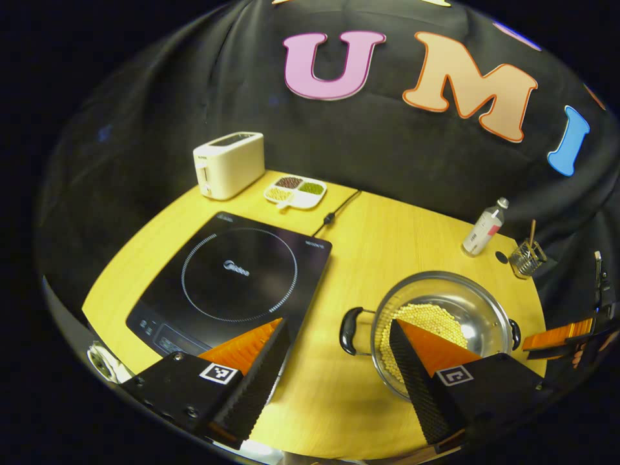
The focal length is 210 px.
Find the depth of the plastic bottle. 13.5 inches
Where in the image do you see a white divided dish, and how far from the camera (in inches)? <294, 192>, 22.6 inches
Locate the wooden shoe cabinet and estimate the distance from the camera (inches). can't see any wooden shoe cabinet
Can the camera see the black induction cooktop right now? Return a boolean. true
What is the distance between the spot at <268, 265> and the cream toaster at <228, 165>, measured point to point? 13.5 inches
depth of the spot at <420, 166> 19.0 inches
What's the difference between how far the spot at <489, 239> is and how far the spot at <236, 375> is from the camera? 11.3 inches
